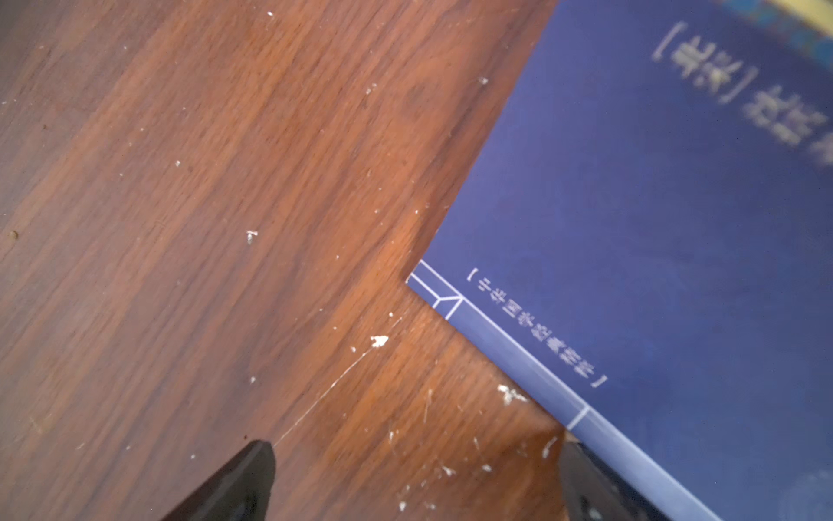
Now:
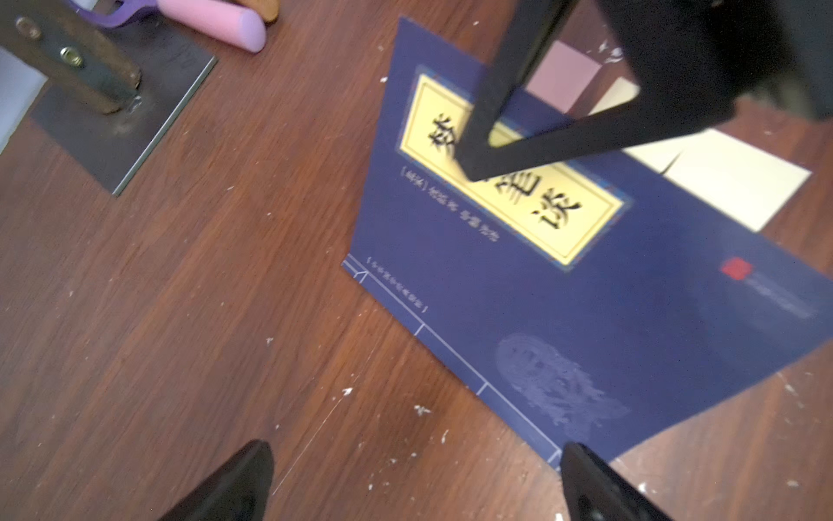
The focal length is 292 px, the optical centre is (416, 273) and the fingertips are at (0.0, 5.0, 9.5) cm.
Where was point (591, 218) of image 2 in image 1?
out of view
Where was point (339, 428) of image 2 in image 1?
[358, 400]
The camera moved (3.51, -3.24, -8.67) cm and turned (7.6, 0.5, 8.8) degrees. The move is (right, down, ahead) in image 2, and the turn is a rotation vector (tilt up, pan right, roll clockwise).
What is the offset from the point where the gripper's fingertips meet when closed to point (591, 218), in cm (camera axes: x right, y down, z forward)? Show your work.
In image 1: out of view, so can't triangulate
Depth by eye ≈ 11.2 cm
Right of the camera = (x − centre x) × depth ÷ focal length = (591 − 416) × 11.2 ÷ 292 = 6.7 cm
Down from the camera = (y − centre y) × depth ÷ focal length = (218 − 273) × 11.2 ÷ 292 = -2.1 cm
From the fingertips = (right, down, depth) − fingertips = (6.7, -2.1, 11.2) − (0.0, 5.0, 9.5) = (6.7, -7.1, 1.7) cm
Between the fingers? no
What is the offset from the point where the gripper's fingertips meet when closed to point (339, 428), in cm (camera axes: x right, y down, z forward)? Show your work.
In image 1: (358, 400)
Lens distortion: small
Without the rotation = (358, 400) rotated by (-7.6, -0.5, -8.8) degrees = (376, 458)
Shift in x = 376 − 339 = 37 px
Pixels from centre = 376 − 416 = -40 px
Depth = (focal length × move right − pixels from centre × move ahead) ÷ shift = (292 × 3.51 − (-40) × (-8.67)) ÷ 37 = (1024.92 − 346.8) ÷ 37 = 678.12 ÷ 37 = 18.3 cm
Right of the camera ≈ -4.7 cm
Down from the camera ≈ 9.0 cm
From the fingertips = (right, down, depth) − fingertips = (-4.7, 9.0, 18.3) − (0.0, 5.0, 9.5) = (-4.7, 4.0, 8.8) cm
Between the fingers? no
